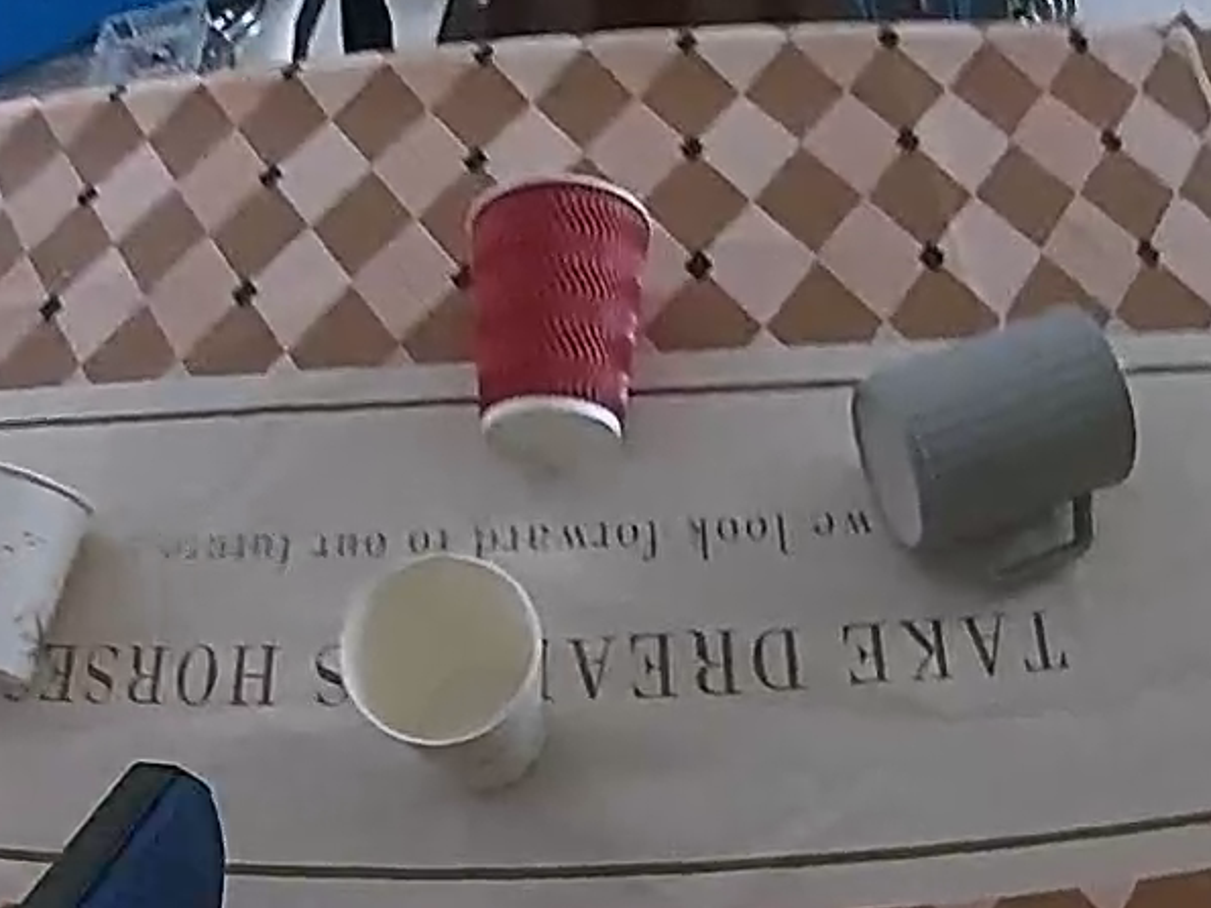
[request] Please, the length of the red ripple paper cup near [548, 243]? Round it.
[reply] 13 centimeters
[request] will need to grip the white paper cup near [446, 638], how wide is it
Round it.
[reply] 7 centimeters
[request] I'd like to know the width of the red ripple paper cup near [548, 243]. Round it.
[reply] 8 centimeters
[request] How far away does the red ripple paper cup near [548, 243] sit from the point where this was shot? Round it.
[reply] 55 centimeters
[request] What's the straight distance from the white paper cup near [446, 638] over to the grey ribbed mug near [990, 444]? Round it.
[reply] 23 centimeters
